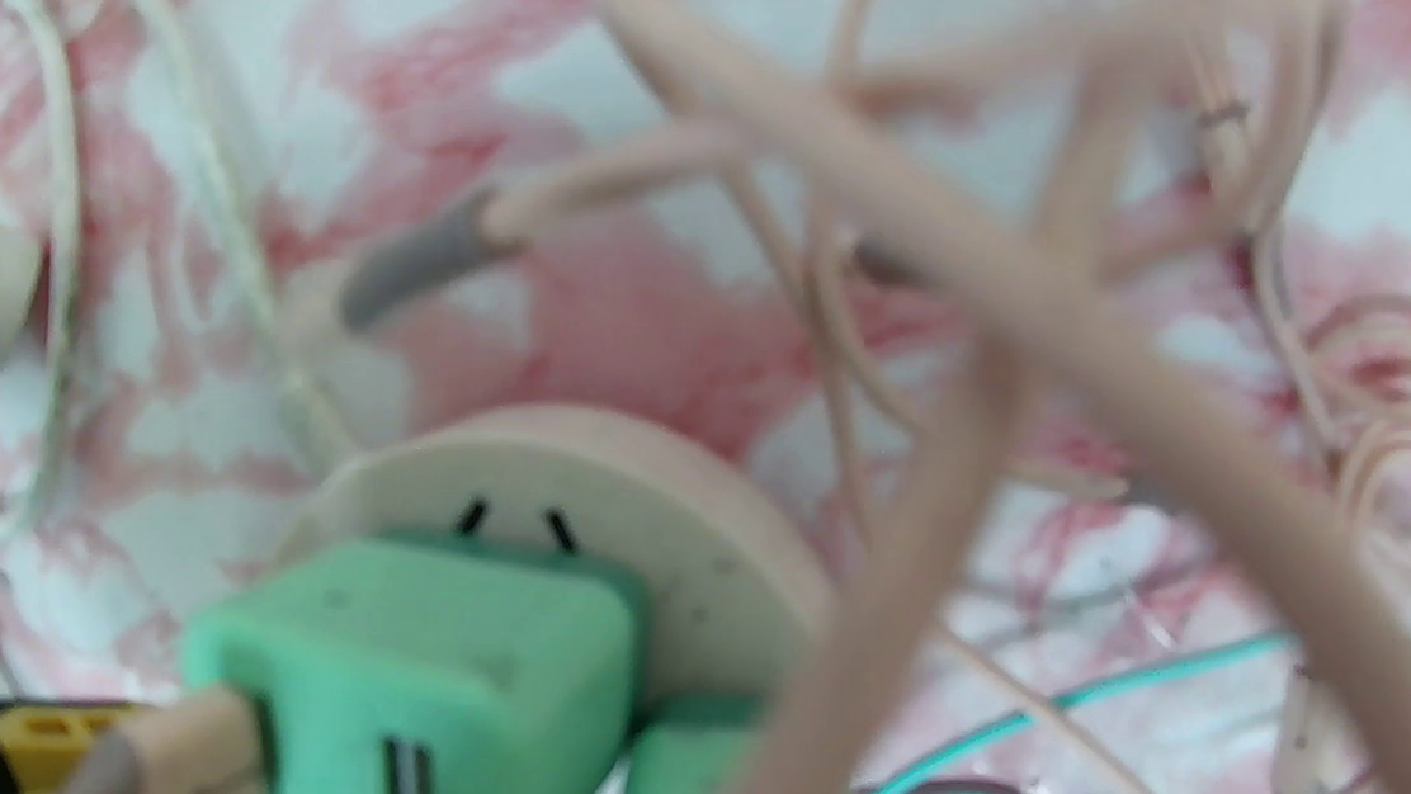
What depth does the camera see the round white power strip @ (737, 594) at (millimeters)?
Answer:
111
